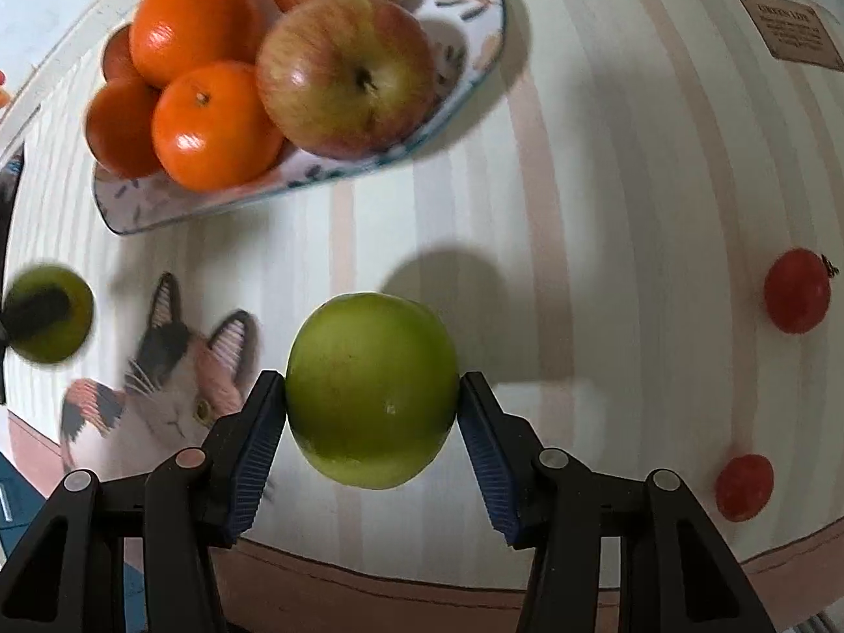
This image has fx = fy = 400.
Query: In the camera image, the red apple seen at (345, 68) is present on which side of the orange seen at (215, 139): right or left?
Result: right
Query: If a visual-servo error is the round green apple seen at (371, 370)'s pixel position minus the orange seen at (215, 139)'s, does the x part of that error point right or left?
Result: right
